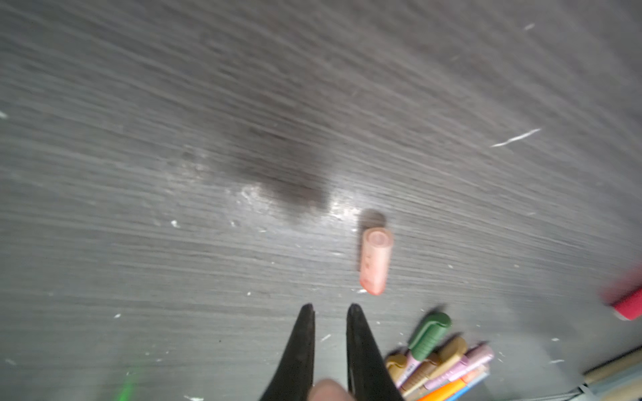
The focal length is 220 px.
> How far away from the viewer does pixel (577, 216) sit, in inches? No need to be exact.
around 6 inches
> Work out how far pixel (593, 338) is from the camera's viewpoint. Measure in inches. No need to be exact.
around 13 inches
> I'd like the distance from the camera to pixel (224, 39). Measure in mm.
around 68 millimetres
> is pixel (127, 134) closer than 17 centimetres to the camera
yes
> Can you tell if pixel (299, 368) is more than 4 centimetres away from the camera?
yes
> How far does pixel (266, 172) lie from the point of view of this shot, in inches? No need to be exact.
around 4 inches
